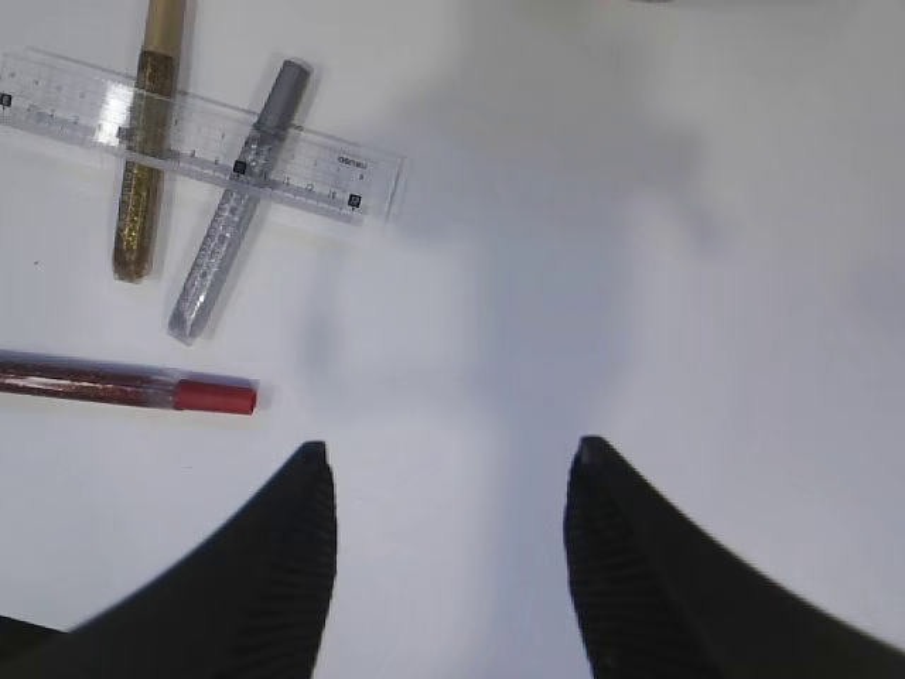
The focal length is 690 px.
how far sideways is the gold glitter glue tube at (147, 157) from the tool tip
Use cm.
For the gold glitter glue tube at (147, 157): 12.5 cm left.
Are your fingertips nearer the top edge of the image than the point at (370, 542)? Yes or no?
Yes.
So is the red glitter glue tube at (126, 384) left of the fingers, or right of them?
Left!
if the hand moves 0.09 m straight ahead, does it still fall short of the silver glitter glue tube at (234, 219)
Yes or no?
yes
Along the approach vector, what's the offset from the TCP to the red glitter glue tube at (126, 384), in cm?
Approximately 16.9 cm.
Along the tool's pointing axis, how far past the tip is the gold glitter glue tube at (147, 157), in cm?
Roughly 20.4 cm ahead of the tips.
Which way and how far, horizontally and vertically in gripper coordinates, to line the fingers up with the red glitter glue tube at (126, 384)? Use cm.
The alignment correction needed for the red glitter glue tube at (126, 384) in the end effector's frame is 13.8 cm left and 8.1 cm down.
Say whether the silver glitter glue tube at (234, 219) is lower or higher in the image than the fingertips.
In the image, the silver glitter glue tube at (234, 219) appears higher than the fingertips.
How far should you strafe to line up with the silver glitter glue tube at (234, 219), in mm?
Best guess: 90 mm left.
